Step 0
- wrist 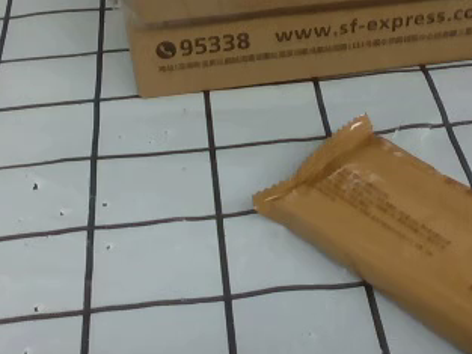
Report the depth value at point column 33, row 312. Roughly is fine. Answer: About 316 mm
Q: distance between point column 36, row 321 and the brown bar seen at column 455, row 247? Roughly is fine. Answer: About 144 mm
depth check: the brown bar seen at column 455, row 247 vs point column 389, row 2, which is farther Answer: Point column 389, row 2
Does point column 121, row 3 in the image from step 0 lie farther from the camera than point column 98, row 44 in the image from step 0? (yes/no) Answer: No
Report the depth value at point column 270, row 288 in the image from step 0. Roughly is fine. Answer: About 318 mm
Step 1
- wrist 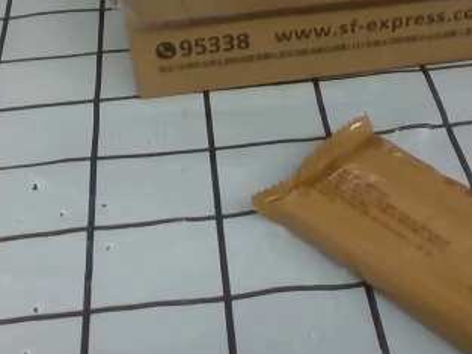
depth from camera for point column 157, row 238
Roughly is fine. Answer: About 340 mm
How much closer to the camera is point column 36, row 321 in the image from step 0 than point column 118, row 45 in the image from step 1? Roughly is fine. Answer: 127 mm
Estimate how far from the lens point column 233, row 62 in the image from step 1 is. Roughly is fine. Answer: About 393 mm
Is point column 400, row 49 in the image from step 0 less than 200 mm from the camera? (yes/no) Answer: No
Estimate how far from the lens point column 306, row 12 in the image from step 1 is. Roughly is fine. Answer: About 378 mm
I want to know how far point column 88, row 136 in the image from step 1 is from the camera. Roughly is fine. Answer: About 388 mm
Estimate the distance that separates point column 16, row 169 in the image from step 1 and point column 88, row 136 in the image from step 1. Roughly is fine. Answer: About 34 mm
